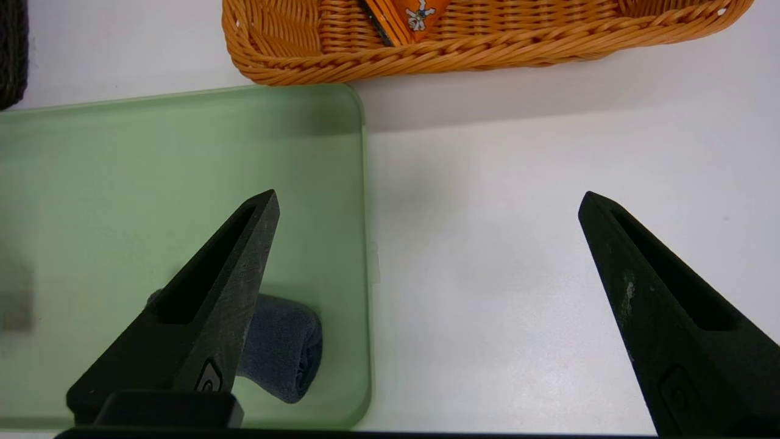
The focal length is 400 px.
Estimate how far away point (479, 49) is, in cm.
21.9
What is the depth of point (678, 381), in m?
0.070
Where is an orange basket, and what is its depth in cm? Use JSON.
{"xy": [301, 41], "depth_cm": 29.5}
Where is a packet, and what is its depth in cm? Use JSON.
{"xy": [404, 19], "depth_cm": 28.0}
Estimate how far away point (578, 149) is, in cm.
29.1
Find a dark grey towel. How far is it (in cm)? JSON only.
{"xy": [283, 345], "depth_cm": 25.5}
